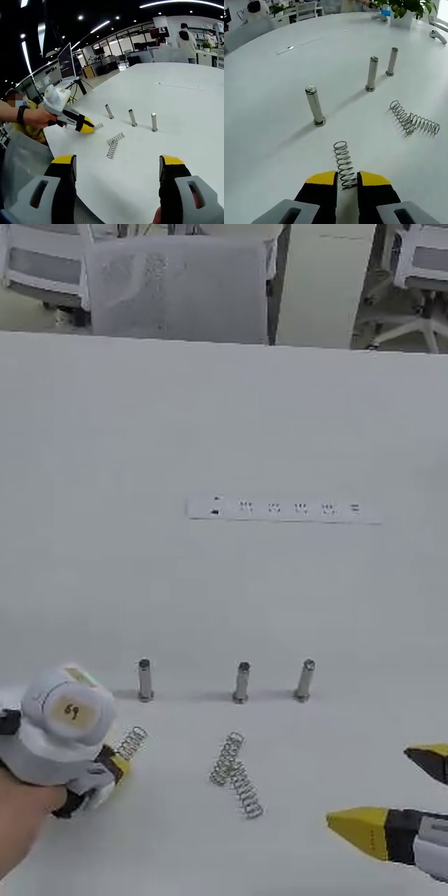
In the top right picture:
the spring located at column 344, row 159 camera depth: 13.8 cm
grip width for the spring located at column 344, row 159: 1.7 cm
